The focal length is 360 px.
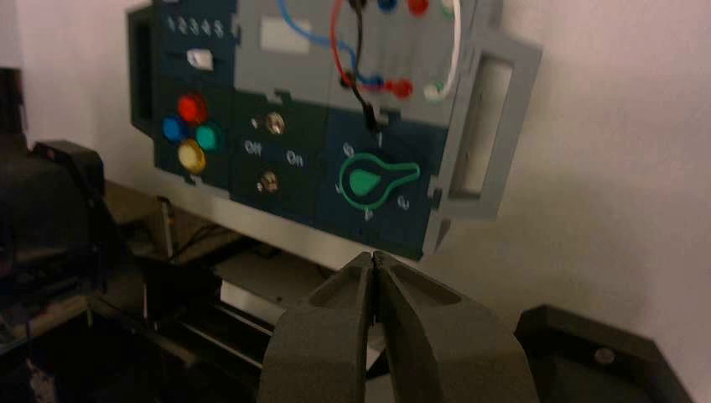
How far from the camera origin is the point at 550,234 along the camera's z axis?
0.32 meters

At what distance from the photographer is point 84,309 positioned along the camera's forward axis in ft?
1.60

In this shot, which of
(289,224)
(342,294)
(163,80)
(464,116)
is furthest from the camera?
(289,224)

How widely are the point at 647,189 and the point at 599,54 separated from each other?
114 millimetres

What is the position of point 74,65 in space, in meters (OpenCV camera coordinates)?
(-0.443, -0.213, 0.559)

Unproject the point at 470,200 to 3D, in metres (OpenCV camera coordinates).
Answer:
(0.086, 0.001, 0.261)

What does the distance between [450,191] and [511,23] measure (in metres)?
0.16

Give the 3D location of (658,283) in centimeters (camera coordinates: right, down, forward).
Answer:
(25.5, 7.0, 29.6)

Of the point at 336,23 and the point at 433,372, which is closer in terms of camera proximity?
the point at 433,372

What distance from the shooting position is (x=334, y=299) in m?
0.09

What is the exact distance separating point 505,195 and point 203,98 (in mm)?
302

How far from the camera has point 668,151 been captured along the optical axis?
273mm

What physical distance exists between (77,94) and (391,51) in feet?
1.88

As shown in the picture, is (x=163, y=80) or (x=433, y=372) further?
(x=163, y=80)

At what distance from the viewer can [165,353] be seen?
1.467ft

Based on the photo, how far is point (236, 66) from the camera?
0.32 meters

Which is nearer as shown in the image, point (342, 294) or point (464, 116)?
point (342, 294)

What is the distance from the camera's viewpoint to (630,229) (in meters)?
0.29

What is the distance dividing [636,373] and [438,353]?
24.3cm

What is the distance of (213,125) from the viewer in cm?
34.5

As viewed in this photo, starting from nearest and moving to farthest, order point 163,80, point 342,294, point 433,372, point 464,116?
point 433,372, point 342,294, point 464,116, point 163,80

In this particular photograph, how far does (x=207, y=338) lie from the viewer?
46.0cm

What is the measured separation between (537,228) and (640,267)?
84 millimetres
